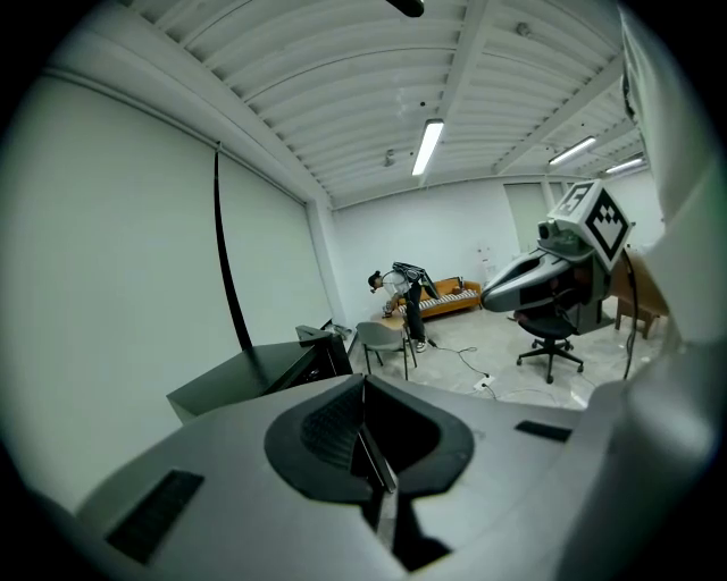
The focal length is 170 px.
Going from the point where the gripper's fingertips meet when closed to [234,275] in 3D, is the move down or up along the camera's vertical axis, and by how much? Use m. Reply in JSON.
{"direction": "up", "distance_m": 0.163}

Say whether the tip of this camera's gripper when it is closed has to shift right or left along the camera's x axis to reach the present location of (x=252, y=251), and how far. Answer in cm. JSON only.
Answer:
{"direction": "left", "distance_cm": 98.4}

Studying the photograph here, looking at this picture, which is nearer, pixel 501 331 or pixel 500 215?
pixel 501 331

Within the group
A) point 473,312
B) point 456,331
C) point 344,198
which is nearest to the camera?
point 456,331

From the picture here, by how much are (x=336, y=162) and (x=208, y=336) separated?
2735 mm

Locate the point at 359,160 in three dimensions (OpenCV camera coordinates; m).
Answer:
(-0.064, -2.065, 2.345)

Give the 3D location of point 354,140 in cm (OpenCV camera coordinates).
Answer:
(-11.4, -199.3, 184.1)

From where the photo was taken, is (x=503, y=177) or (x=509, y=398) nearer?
(x=509, y=398)

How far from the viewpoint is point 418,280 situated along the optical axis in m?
2.430

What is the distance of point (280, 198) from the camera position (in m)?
1.957

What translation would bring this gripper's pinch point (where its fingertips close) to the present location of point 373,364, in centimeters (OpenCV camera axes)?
(12.4, 98.6, 214.2)

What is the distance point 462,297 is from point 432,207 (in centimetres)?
206.5

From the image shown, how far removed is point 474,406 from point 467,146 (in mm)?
3860

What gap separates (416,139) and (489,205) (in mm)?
2550

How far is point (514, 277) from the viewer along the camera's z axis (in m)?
0.181

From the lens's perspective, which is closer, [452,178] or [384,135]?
[384,135]

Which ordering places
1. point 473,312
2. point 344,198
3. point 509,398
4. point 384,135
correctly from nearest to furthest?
point 509,398, point 384,135, point 473,312, point 344,198

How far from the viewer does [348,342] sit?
279.2 centimetres

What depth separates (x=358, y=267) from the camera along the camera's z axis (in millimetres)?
3699

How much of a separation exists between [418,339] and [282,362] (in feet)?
7.681

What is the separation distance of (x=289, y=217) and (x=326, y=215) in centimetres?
121.9

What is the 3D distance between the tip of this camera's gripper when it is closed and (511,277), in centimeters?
21.5

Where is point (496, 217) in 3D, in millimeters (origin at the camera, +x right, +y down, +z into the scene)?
(3155, -1725, 3272)

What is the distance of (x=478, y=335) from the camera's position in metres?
2.203

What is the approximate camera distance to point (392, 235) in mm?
3572

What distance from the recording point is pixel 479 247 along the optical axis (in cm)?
338.4

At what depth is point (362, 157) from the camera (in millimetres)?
2261
